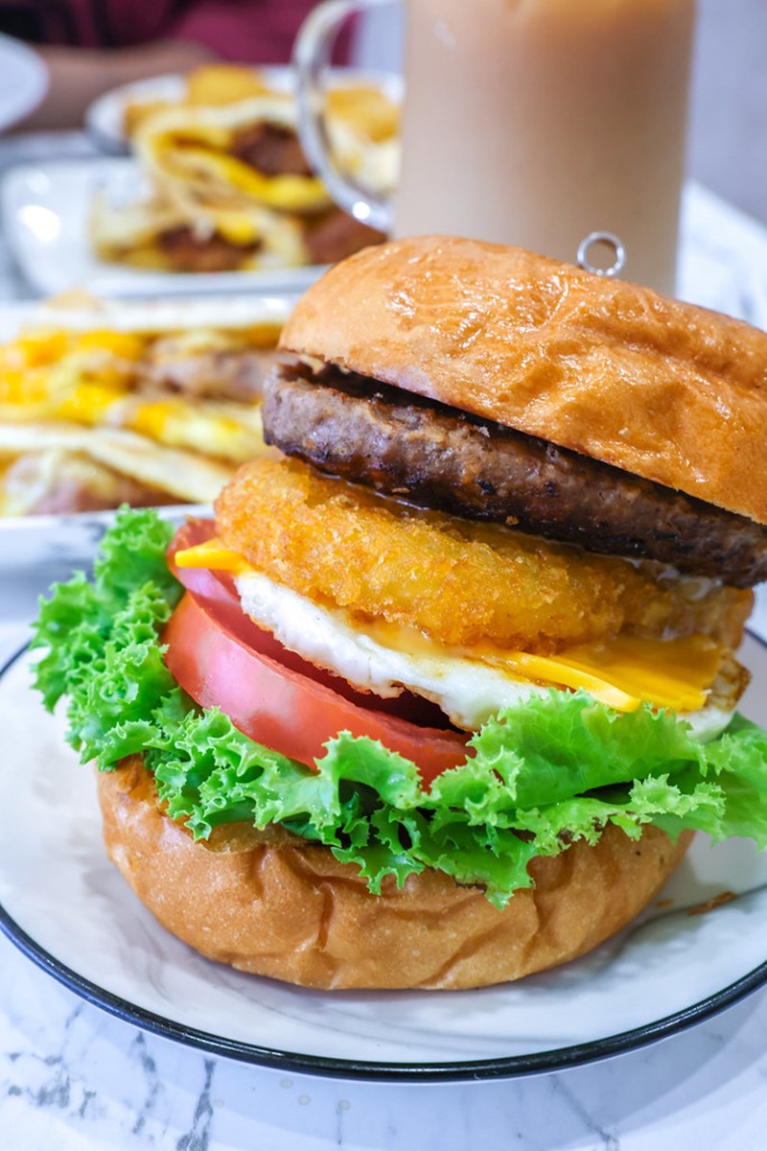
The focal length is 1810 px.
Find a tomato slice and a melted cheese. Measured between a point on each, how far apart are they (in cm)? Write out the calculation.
Tomato slice: pixel (287, 695), depth ≈ 31.7 cm
Melted cheese: pixel (466, 668), depth ≈ 32.0 cm
Offset in the image plane ≈ 3.2 cm
Depth offset = 32.0 − 31.7 = 0.3 cm
Straight-line distance = √(offset in the image plane² + depth offset²) = √(3.2² + 0.3²) = 3.2 cm
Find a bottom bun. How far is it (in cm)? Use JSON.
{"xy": [356, 925], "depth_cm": 31.4}
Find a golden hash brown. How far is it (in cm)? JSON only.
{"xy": [455, 570], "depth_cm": 31.9}
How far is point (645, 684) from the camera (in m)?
0.329
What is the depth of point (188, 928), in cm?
32.1
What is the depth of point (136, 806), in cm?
32.7
